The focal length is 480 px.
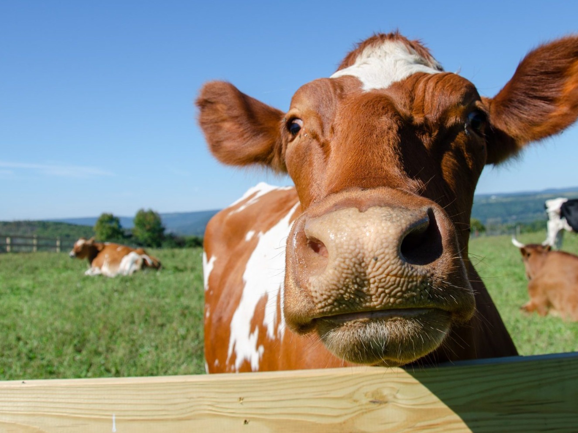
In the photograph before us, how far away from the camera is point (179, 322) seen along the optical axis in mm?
7969

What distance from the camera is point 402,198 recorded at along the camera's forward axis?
4.49 ft

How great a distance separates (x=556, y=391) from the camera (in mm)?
1553

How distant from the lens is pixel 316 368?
2.21 metres

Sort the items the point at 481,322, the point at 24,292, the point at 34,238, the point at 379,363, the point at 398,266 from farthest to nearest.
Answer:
the point at 34,238 > the point at 24,292 > the point at 481,322 > the point at 379,363 > the point at 398,266

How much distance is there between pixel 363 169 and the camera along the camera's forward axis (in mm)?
1623

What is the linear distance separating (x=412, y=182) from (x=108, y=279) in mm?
13789

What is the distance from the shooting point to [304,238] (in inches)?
55.5

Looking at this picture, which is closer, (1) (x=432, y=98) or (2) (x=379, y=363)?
(2) (x=379, y=363)

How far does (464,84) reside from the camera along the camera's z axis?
2.25 meters

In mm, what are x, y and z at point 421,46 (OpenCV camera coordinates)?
(846, -1081, 3009)

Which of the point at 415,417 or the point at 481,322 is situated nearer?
the point at 415,417

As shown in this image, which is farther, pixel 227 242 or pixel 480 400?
pixel 227 242

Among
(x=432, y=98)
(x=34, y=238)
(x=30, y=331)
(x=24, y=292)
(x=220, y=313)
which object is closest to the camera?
(x=432, y=98)

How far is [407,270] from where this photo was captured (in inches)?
47.5

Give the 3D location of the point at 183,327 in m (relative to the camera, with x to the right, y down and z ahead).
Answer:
(-1.63, 1.73, 7.57)

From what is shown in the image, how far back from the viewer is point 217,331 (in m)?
4.48

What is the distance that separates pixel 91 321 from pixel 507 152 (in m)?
7.28

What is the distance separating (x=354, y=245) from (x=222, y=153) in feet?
7.58

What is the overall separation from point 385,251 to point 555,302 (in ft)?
25.9

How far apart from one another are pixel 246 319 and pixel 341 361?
1.73 meters

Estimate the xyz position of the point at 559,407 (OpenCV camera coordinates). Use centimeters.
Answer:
(91, 64, 156)

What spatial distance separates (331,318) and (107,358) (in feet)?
18.4
